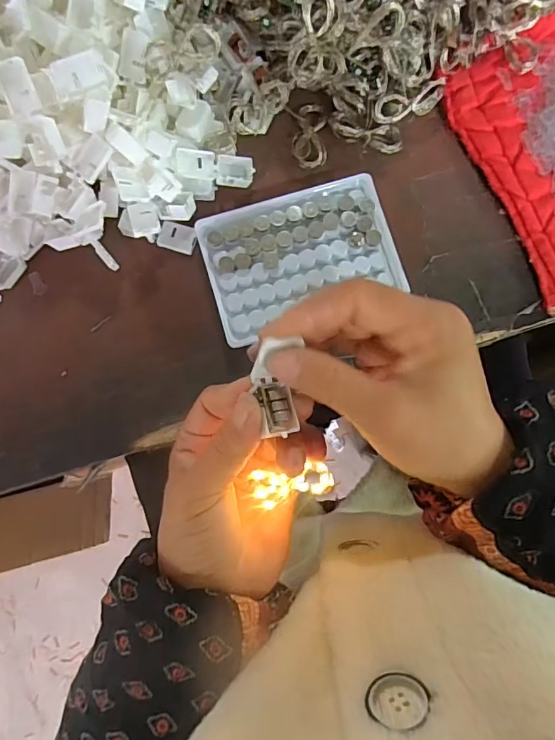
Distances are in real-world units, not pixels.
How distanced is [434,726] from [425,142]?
1.180 ft

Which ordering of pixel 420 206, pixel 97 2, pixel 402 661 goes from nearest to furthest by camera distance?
1. pixel 402 661
2. pixel 97 2
3. pixel 420 206

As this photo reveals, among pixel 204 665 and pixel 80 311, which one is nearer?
pixel 204 665

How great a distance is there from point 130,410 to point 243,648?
17.6 cm

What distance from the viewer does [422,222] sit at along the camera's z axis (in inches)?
13.86

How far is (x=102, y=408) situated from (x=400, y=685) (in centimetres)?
24.6

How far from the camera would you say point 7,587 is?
103.7 centimetres

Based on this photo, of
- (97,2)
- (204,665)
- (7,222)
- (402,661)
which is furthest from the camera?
(7,222)

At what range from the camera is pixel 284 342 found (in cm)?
21.2

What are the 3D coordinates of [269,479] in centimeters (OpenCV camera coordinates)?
(-0.4, 5.5, 24.0)

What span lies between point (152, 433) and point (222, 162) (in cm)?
20.2

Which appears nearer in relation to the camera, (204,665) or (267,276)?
(204,665)

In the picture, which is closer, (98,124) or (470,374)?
(470,374)

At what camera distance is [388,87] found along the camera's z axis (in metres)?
0.352

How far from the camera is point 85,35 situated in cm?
28.9

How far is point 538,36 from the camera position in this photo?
0.368m

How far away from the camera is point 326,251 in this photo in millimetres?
337

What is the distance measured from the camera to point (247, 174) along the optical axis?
1.161ft

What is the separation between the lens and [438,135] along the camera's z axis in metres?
0.362

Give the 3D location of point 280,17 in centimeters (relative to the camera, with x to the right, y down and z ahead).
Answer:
(0.2, -23.6, 32.0)

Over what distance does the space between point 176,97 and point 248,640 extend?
1.090 ft

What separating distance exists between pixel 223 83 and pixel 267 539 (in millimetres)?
327

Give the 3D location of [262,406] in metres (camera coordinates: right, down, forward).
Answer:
(-0.007, 0.017, 0.221)
